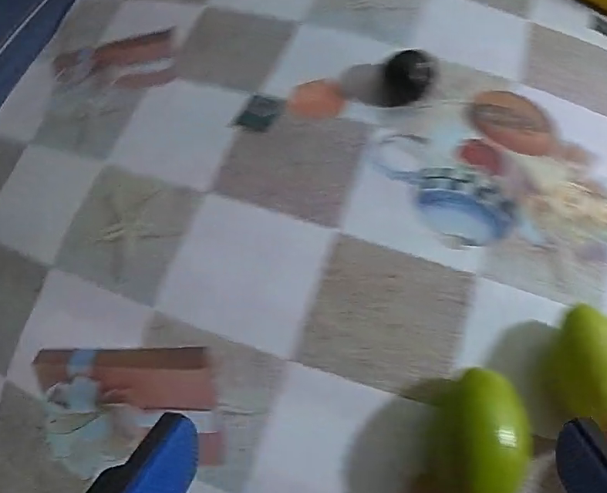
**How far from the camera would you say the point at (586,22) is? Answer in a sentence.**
The point at (586,22) sits about 26 centimetres away.

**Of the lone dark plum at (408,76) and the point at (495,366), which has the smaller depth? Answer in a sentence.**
The point at (495,366) is closer.

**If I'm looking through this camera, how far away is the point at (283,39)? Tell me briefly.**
Roughly 27 centimetres.

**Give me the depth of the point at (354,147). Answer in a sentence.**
That's 23 centimetres.

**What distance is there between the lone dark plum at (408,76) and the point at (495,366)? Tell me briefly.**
Roughly 15 centimetres in a straight line.

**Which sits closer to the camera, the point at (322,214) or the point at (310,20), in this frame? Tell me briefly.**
The point at (322,214), it seems.

